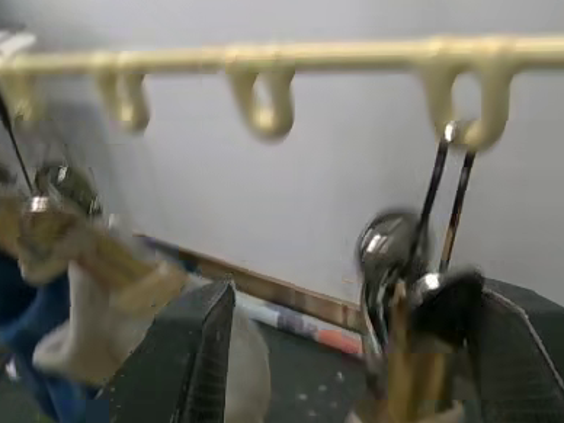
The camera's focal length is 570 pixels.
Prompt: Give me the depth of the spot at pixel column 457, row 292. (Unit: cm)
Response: roughly 9.7 centimeters

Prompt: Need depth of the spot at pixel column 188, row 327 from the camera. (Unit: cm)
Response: roughly 8.0 centimeters

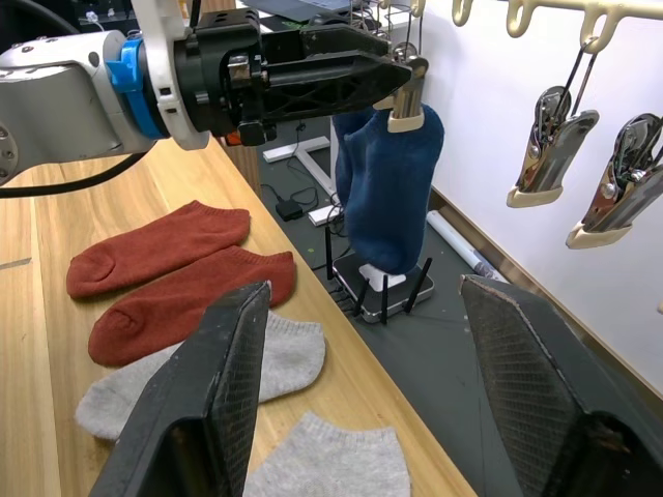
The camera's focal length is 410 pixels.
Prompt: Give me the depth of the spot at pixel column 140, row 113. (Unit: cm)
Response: roughly 21.3 centimeters

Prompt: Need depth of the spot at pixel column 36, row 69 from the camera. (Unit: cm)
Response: roughly 19.2 centimeters

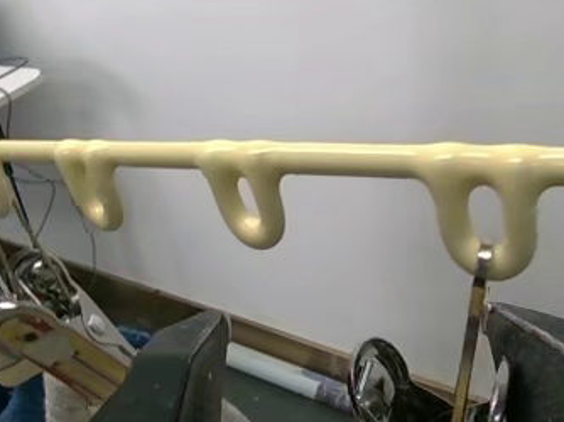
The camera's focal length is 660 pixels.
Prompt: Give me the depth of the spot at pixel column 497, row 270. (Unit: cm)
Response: roughly 7.5 centimeters

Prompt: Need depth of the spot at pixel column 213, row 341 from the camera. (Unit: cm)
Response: roughly 9.4 centimeters

